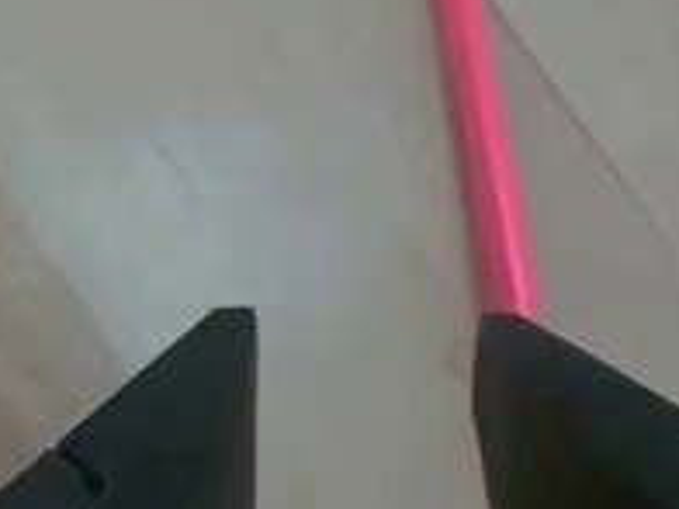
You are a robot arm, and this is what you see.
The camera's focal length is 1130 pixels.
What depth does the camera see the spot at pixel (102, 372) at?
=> The camera is 0.160 meters from the spot at pixel (102, 372).
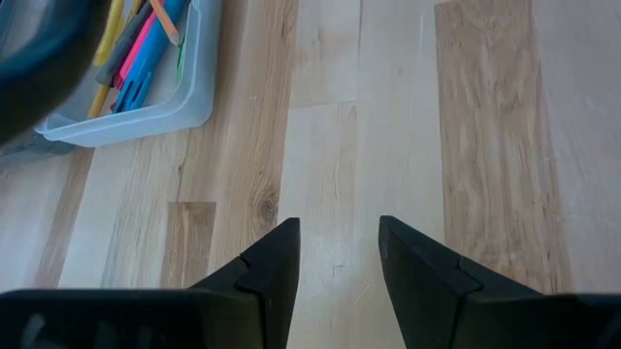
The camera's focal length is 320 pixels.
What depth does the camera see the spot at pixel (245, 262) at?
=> The camera is 0.071 meters from the spot at pixel (245, 262).
